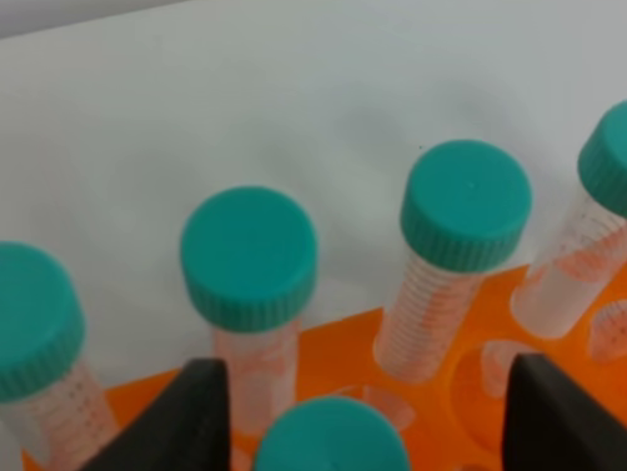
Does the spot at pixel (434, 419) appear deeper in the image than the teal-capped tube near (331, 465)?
yes

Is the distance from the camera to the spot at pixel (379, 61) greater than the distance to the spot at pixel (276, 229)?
yes

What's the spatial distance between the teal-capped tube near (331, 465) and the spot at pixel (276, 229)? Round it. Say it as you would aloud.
four centimetres

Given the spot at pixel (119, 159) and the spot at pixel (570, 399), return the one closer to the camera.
the spot at pixel (570, 399)

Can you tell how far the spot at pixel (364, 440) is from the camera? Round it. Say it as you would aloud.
ten centimetres

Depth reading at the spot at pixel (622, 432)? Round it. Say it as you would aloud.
nine centimetres

